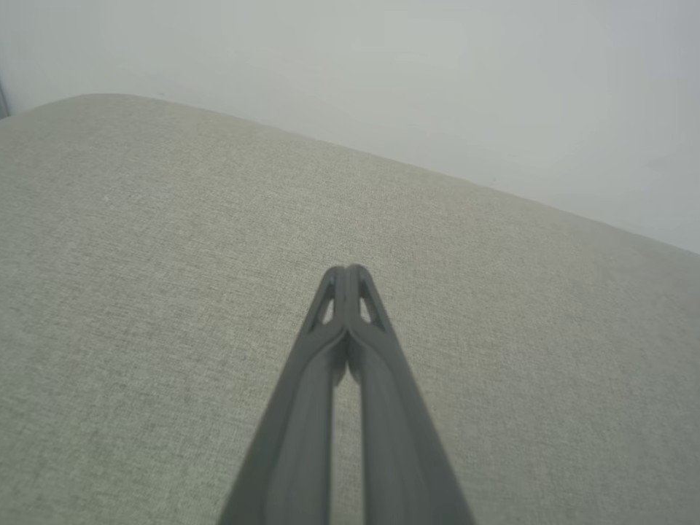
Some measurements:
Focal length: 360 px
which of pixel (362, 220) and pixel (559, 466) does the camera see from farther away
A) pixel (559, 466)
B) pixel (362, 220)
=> B) pixel (362, 220)
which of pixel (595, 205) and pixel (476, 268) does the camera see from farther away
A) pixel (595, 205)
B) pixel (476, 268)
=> A) pixel (595, 205)
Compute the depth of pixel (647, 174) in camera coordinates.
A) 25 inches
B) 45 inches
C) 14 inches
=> A) 25 inches
